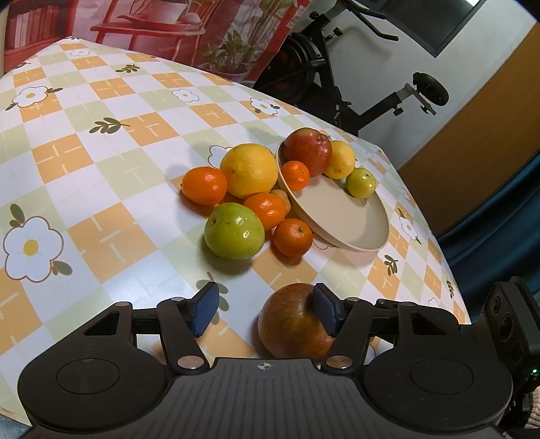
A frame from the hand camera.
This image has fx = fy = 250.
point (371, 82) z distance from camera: 120.3 cm.
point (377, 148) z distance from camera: 65.4 cm.
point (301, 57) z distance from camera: 110.7 cm.
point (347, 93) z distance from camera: 131.6 cm.
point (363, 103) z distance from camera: 128.9 cm.
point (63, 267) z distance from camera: 13.6 cm.
